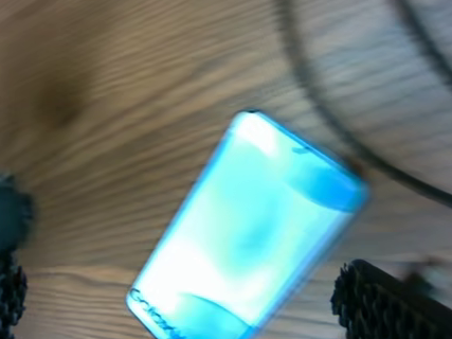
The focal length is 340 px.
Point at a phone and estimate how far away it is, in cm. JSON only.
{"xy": [274, 199], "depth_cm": 18.2}
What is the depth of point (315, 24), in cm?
17.5
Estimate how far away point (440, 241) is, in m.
0.15
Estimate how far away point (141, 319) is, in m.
0.23
